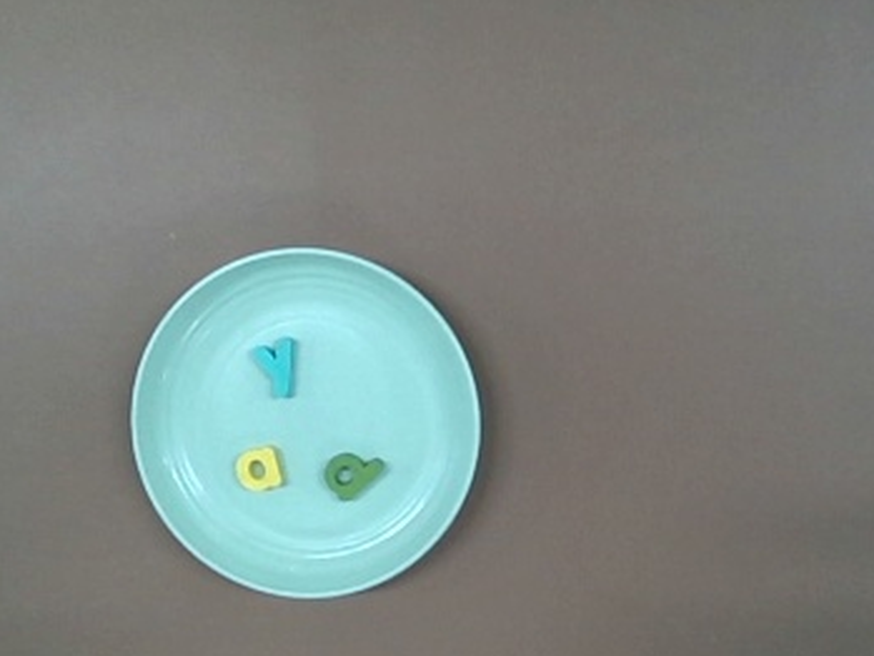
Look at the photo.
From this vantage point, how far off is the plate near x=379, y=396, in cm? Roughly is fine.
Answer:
56
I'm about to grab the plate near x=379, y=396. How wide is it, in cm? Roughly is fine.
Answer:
20
